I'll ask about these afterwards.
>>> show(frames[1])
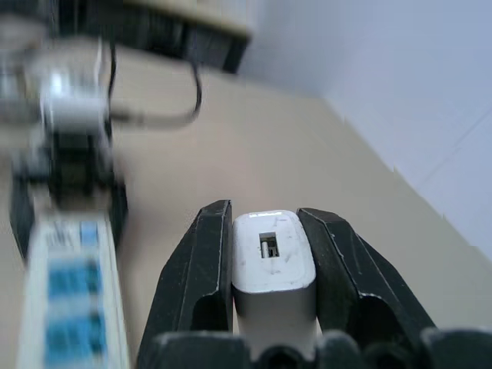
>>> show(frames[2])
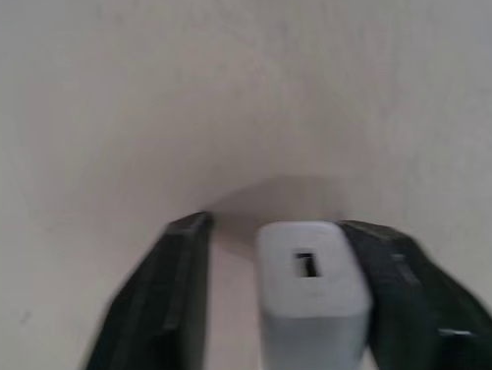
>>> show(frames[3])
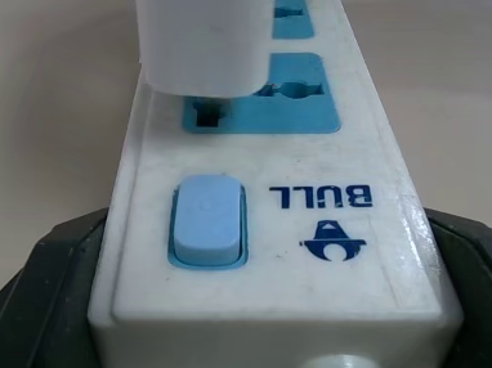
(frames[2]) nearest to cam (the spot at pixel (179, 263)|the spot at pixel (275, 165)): The spot at pixel (179, 263)
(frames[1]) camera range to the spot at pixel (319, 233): 7.7 cm
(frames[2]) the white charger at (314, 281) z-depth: 8.1 cm
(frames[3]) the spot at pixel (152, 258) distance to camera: 7.9 cm
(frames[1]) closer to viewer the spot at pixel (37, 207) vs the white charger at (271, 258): The white charger at (271, 258)
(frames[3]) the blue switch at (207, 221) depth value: 8.2 cm
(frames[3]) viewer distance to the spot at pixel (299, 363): 8.0 cm
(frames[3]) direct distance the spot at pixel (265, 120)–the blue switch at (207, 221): 3.2 cm
